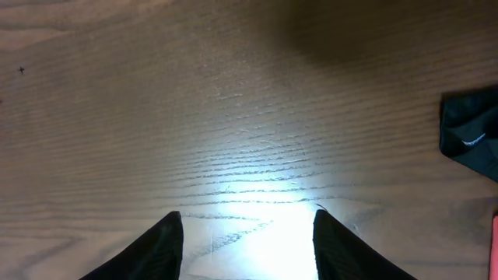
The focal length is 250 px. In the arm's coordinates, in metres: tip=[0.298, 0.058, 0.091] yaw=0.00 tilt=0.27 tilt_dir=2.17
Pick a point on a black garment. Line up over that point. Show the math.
Black garment: pixel (469, 107)
Where the gripper would land: (267, 156)
Error right in the picture ≈ 0.129 m
Error up in the picture ≈ 0.041 m
Picture right, in the arm's axes = (cos(yaw), sin(yaw)) = (cos(0.00), sin(0.00)) = (1.000, 0.000)
Picture up, in the arm's axes = (-sin(yaw), cos(yaw)) = (0.000, 1.000)
Move = error right × picture right + error up × picture up = 0.129 × (1.000, 0.000) + 0.041 × (0.000, 1.000) = (0.129, 0.041) m
New position = tip + move = (0.298, 0.058) + (0.129, 0.041) = (0.427, 0.099) m
Length of the move = √(0.129² + 0.041²) = 0.135 m
Lined up before moving (within 0.02 m)? 0.135 ≥ 0.02, so no
